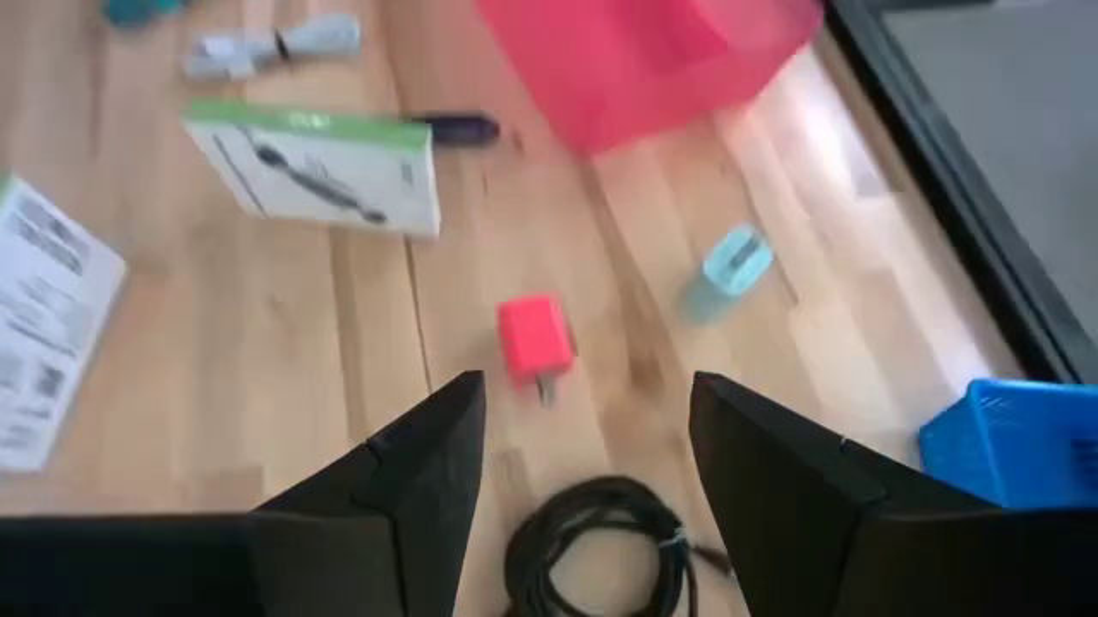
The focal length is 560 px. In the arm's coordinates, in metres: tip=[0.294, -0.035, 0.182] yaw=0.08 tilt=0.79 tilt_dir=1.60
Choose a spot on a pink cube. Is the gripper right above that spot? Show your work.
Pink cube: pixel (534, 336)
Where the gripper would land: (548, 502)
Error right in the image ≈ -0.009 m
Error up in the image ≈ 0.078 m
Image right, in the arm's axes = (cos(yaw), sin(yaw)) = (cos(0.08), sin(0.08)) = (0.997, 0.080)
Image up, in the arm's axes = (-sin(yaw), cos(yaw)) = (-0.080, 0.997)
Move = error right × image right + error up × image up = -0.009 × (0.997, 0.080) + 0.078 × (-0.080, 0.997) = (-0.015, 0.077) m
Target = tip + move = (0.294, -0.035) + (-0.015, 0.077) = (0.279, 0.042) m
Distance to move = √((-0.015)² + 0.077²) = 0.078 m
Lined up (within 0.02 m)? 0.078 ≥ 0.02, so no
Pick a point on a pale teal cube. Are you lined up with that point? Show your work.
Pale teal cube: pixel (735, 261)
Where the gripper would land: (548, 502)
Error right in the image ≈ 0.100 m
Error up in the image ≈ 0.123 m
Image right, in the arm's axes = (cos(yaw), sin(yaw)) = (cos(0.08), sin(0.08)) = (0.997, 0.080)
Image up, in the arm's axes = (-sin(yaw), cos(yaw)) = (-0.080, 0.997)
Move = error right × image right + error up × image up = 0.100 × (0.997, 0.080) + 0.123 × (-0.080, 0.997) = (0.090, 0.131) m
Target = tip + move = (0.294, -0.035) + (0.090, 0.131) = (0.384, 0.096) m
Distance to move = √(0.090² + 0.131²) = 0.159 m
Lined up (within 0.02 m)? 0.159 ≥ 0.02, so no
